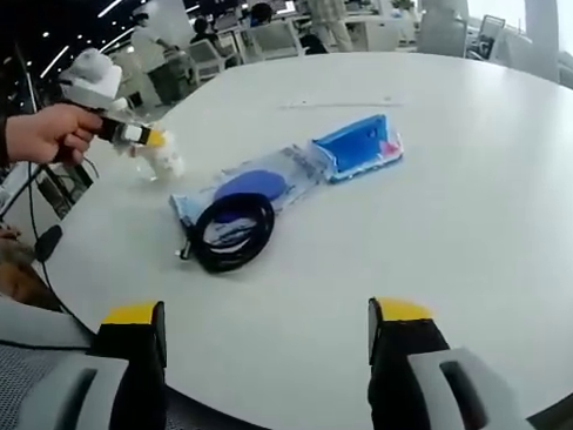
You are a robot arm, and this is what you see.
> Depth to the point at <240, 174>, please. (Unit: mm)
367 millimeters
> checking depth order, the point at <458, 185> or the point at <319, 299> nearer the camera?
the point at <319, 299>
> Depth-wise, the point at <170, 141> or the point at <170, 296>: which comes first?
the point at <170, 296>
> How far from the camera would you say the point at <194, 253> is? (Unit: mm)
287 millimeters
